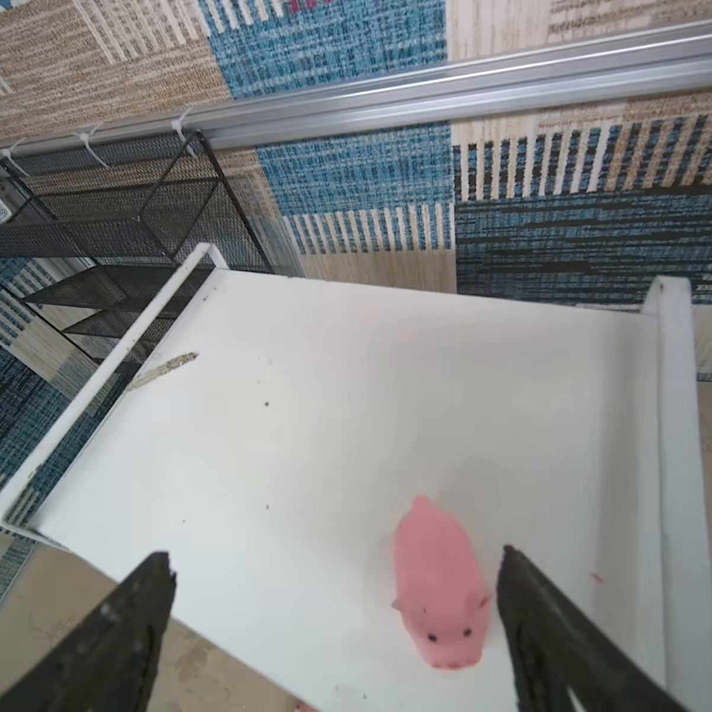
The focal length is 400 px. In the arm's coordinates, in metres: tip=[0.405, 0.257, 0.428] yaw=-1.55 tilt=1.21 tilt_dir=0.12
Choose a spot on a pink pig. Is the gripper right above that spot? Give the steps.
Pink pig: pixel (442, 601)
Where the gripper would land: (383, 636)
Offset right in the image ≈ 0.024 m
Offset up in the image ≈ 0.004 m
Image right, in the arm's axes = (cos(yaw), sin(yaw)) = (cos(-1.55), sin(-1.55)) = (0.021, -1.000)
Image up, in the arm's axes = (-sin(yaw), cos(yaw)) = (1.000, 0.021)
Move = offset right × image right + offset up × image up = 0.024 × (0.021, -1.000) + 0.004 × (1.000, 0.021) = (0.005, -0.024) m
Target = tip + move = (0.405, 0.257) + (0.005, -0.024) = (0.410, 0.233) m
Length of the move = √(0.005² + (-0.024)²) = 0.025 m
Lined up (within 0.02 m)? 0.025 ≥ 0.02, so no
